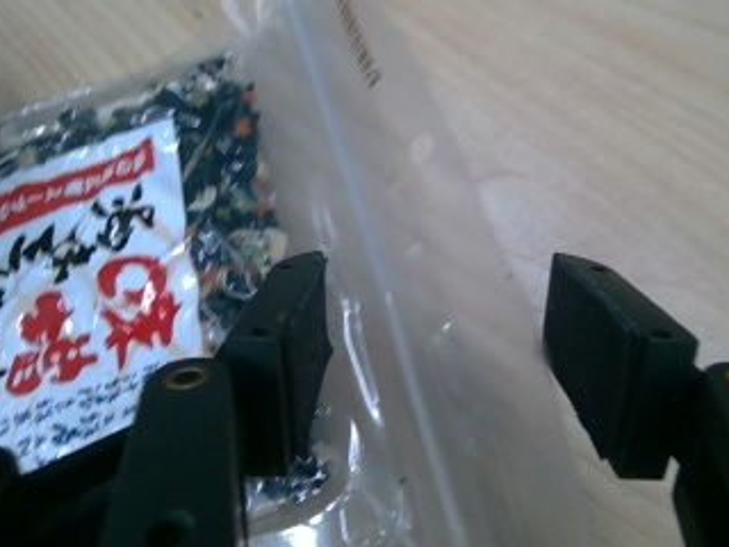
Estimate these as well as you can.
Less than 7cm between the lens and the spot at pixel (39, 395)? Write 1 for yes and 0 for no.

0

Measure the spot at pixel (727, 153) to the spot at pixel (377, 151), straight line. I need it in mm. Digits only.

105

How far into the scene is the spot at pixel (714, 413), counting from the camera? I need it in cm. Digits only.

6.1

